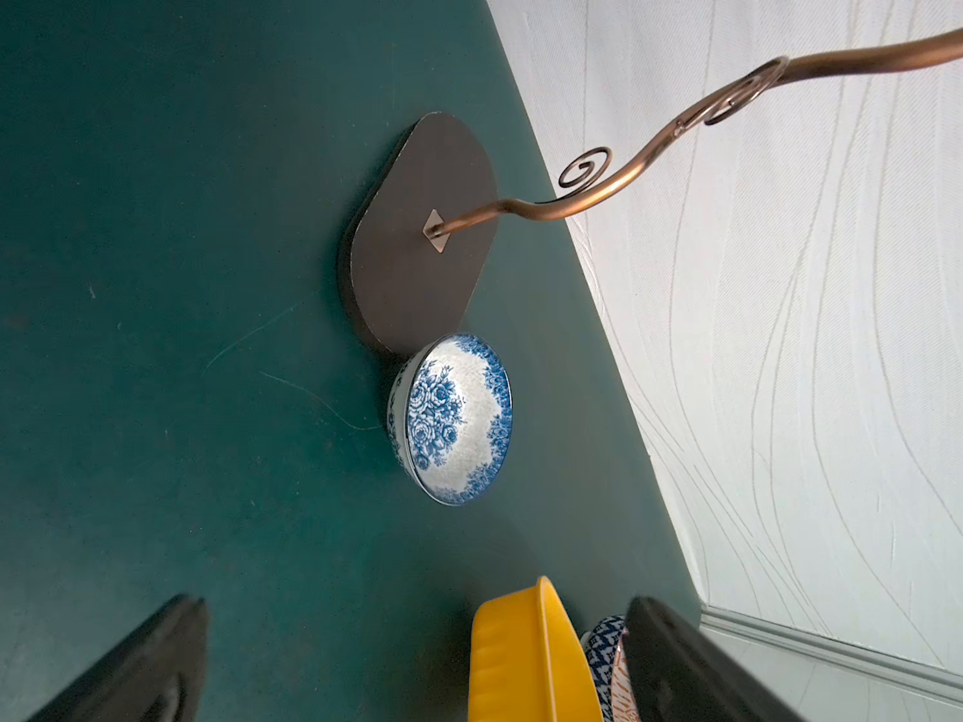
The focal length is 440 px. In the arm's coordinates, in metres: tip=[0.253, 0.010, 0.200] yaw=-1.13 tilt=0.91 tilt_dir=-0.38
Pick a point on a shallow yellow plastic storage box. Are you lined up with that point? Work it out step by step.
Shallow yellow plastic storage box: pixel (534, 708)
Going straight down, the gripper lands at: (176, 506)
Error right in the picture ≈ 0.173 m
Error up in the picture ≈ -0.119 m
Picture right, in the arm's axes = (cos(yaw), sin(yaw)) = (cos(-1.13), sin(-1.13)) = (0.427, -0.904)
Picture up, in the arm's axes = (-sin(yaw), cos(yaw)) = (0.904, 0.427)
Move = error right × picture right + error up × picture up = 0.173 × (0.427, -0.904) + (-0.119) × (0.904, 0.427) = (-0.034, -0.207) m
Target = tip + move = (0.253, 0.010) + (-0.034, -0.207) = (0.219, -0.197) m
Distance to move = √((-0.034)² + (-0.207)²) = 0.210 m
Lined up (within 0.02 m)? 0.210 ≥ 0.02, so no
